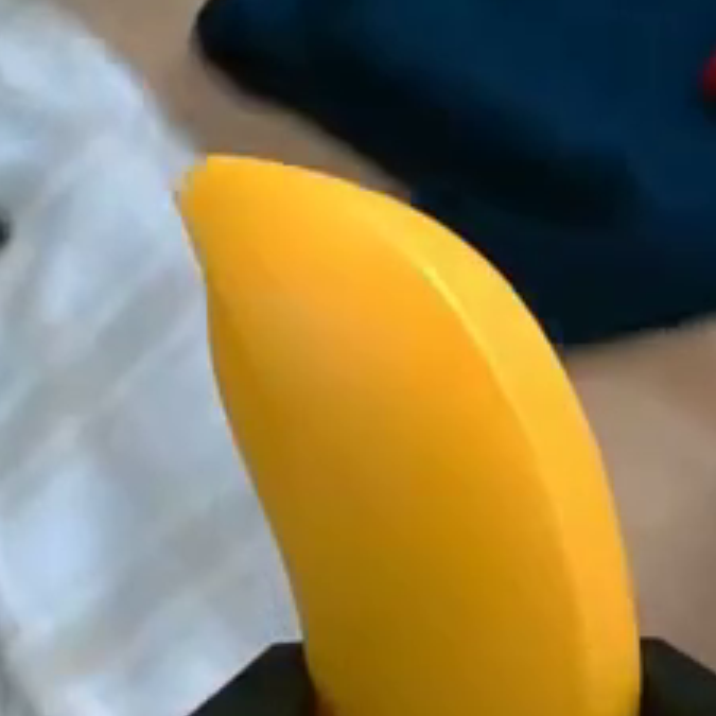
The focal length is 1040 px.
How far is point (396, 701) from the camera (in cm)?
8.9
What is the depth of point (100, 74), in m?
0.409
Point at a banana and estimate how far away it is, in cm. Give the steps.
Position in the image: (412, 434)
Edge pixels: (305, 623), (627, 585)
Apparent size = sqrt((627 - 305)^2 + (623 - 585)^2) = 324 px
Real size: about 2.8 cm
Depth = focal length * real size / apparent size = 1040 * 2.8 / 324 = 9.0 cm
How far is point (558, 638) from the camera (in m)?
0.085
